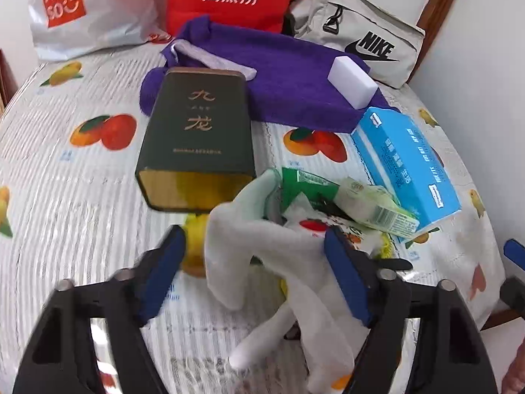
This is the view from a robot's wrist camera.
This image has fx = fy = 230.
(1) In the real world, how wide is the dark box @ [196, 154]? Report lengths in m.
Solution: 0.075 m.
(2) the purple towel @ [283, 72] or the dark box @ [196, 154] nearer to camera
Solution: The dark box.
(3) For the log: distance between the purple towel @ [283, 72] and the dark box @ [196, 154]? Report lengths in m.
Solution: 0.265 m.
